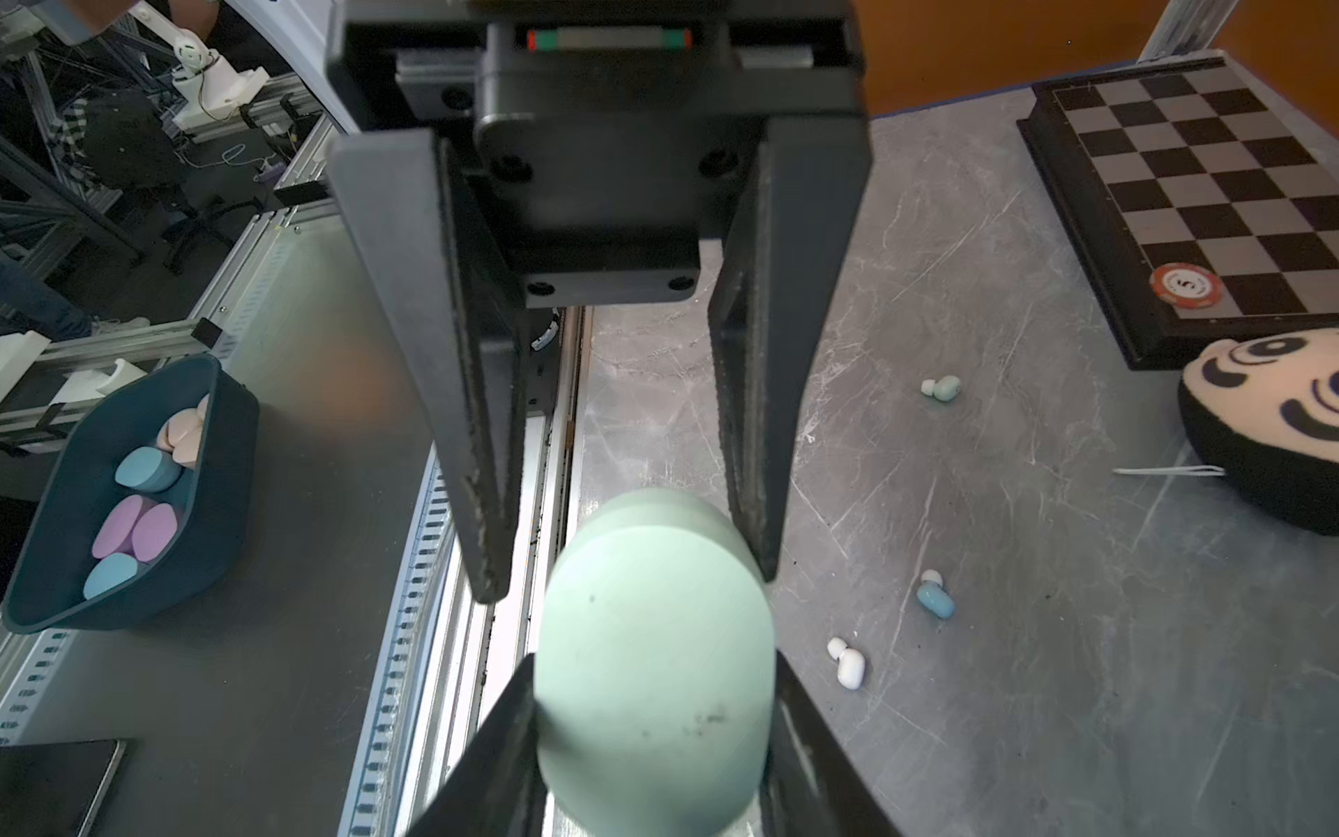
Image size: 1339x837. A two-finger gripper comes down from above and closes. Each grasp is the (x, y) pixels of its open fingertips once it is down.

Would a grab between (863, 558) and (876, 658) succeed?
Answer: No

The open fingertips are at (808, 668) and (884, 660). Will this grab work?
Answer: Yes

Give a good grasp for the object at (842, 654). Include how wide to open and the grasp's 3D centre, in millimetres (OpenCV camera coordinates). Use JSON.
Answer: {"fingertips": [[816, 670], [877, 654]], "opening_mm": 40, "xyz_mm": [123, 154, 299]}

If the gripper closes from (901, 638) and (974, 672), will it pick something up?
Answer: No

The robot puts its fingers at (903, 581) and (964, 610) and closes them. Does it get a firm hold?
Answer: Yes

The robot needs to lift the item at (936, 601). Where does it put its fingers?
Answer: [[900, 582], [969, 610]]

